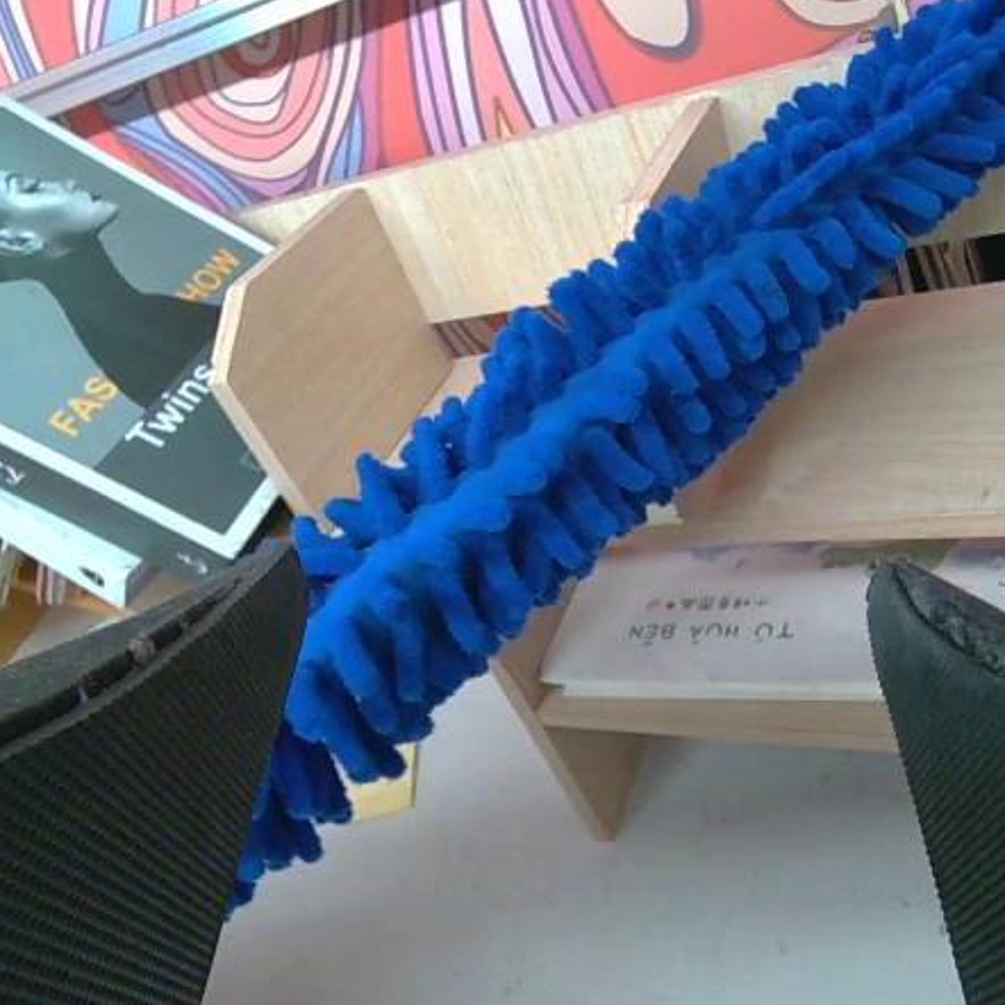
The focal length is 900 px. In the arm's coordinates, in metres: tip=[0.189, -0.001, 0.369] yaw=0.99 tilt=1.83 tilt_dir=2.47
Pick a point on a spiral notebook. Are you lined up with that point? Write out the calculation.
Spiral notebook: pixel (762, 619)
Going straight down, the gripper lands at: (751, 926)
Gap right in the image ≈ 0.007 m
Gap up in the image ≈ 0.202 m
Image right, in the arm's axes = (cos(yaw), sin(yaw)) = (cos(0.99), sin(0.99)) = (0.549, 0.836)
Image up, in the arm's axes = (-sin(yaw), cos(yaw)) = (-0.836, 0.549)
Move = gap right × image right + gap up × image up = 0.007 × (0.549, 0.836) + 0.202 × (-0.836, 0.549) = (-0.165, 0.117) m
New position = tip + move = (0.189, -0.001) + (-0.165, 0.117) = (0.024, 0.116) m
Length of the move = √((-0.165)² + 0.117²) = 0.202 m
Lined up (within 0.02 m)? 0.202 ≥ 0.02, so no
